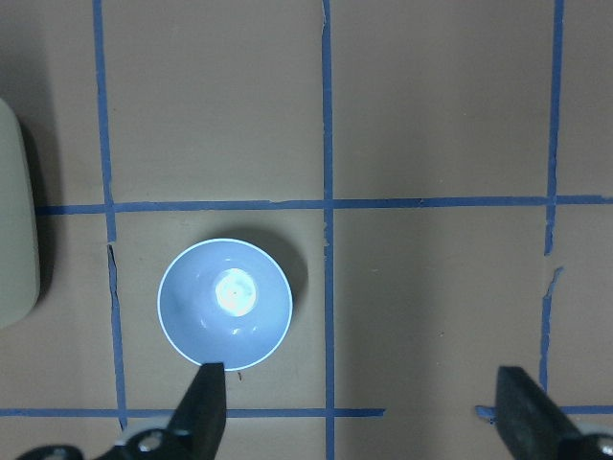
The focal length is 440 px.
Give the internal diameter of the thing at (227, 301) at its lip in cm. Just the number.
12.8
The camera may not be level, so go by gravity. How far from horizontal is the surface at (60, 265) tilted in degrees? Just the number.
0
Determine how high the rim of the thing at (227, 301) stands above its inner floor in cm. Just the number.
4.3
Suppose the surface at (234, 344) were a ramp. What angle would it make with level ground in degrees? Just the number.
53
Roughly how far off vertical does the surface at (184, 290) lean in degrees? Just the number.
41
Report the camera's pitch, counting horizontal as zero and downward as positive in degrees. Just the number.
83
